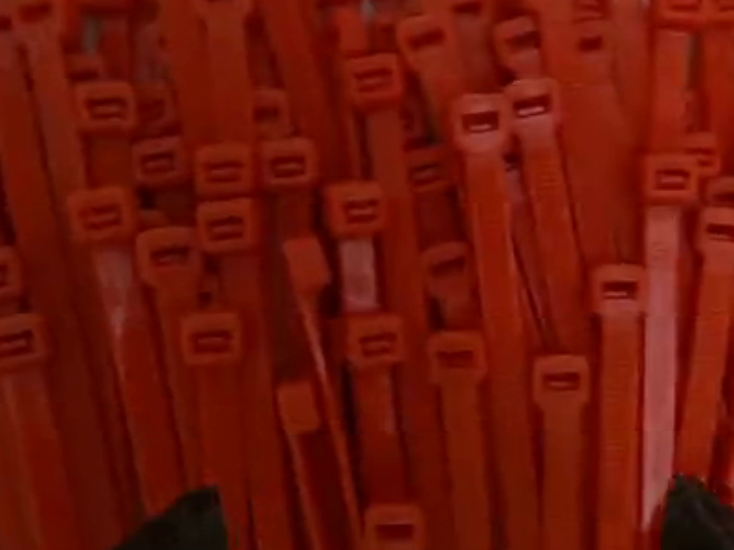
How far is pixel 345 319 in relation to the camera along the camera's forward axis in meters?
0.115

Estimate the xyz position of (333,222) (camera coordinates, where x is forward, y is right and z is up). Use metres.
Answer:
(0.113, -0.005, 0.008)

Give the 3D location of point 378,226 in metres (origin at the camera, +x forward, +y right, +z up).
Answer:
(0.113, 0.002, 0.008)

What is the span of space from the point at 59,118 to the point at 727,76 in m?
0.117

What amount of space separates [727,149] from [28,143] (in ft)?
0.397

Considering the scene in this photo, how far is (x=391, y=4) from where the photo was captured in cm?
12.8

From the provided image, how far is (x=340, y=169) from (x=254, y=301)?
1.04 inches

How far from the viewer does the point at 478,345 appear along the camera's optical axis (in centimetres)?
11.5

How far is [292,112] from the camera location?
12.1 centimetres

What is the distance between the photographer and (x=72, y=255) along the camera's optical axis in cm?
12.0

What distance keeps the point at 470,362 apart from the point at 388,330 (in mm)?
15

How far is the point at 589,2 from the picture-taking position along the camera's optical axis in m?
0.124

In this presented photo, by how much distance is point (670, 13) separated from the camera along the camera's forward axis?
116 millimetres

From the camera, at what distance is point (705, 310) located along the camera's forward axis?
0.387 feet
